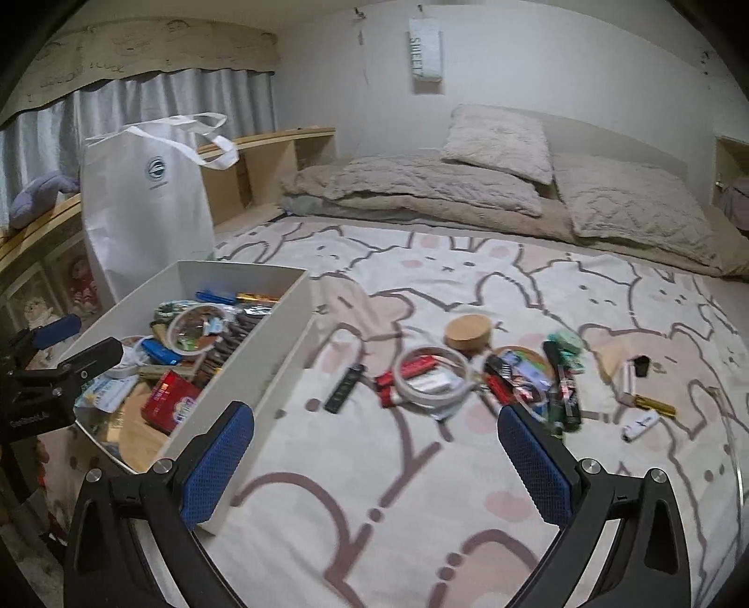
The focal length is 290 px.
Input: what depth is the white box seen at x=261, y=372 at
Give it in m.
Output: 0.272 m
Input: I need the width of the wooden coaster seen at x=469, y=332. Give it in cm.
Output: 6.6 cm
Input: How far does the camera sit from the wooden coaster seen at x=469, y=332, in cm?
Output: 38.1 cm
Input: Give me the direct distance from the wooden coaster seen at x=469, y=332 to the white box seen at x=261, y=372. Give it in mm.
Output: 268 mm
